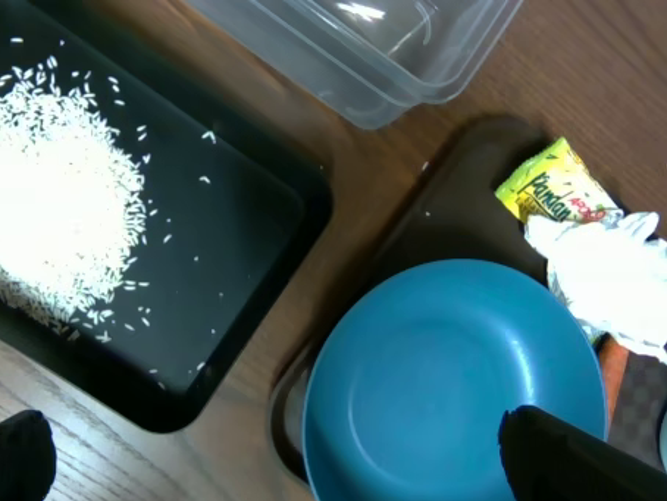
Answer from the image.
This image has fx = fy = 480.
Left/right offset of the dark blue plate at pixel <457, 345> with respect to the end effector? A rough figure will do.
right: 13 cm
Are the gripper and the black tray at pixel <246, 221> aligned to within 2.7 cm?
no
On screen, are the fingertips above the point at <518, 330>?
no
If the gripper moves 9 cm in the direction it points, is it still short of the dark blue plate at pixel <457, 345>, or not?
yes
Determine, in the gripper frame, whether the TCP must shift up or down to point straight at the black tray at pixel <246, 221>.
down
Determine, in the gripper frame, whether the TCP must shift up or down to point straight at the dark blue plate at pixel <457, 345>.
down
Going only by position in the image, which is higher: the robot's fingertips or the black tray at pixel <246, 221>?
the black tray at pixel <246, 221>
